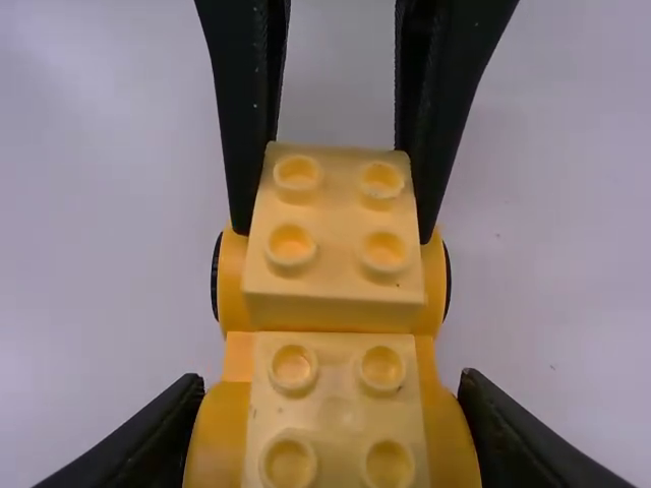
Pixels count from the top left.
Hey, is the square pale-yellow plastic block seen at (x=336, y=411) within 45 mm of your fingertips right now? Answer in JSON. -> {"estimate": true}
